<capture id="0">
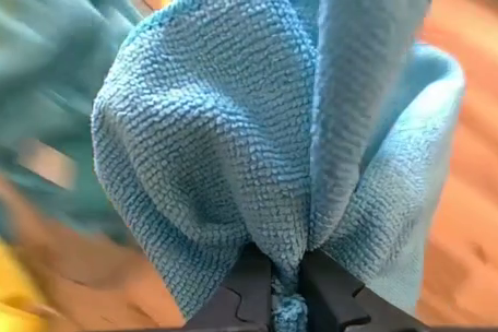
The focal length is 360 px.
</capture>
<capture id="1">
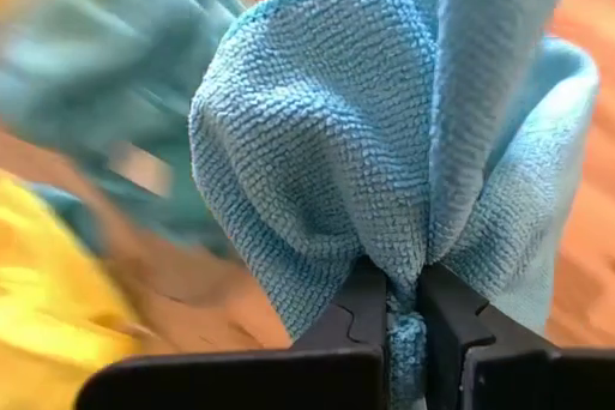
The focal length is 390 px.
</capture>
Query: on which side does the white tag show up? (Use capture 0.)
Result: Left
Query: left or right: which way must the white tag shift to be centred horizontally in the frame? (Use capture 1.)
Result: Right
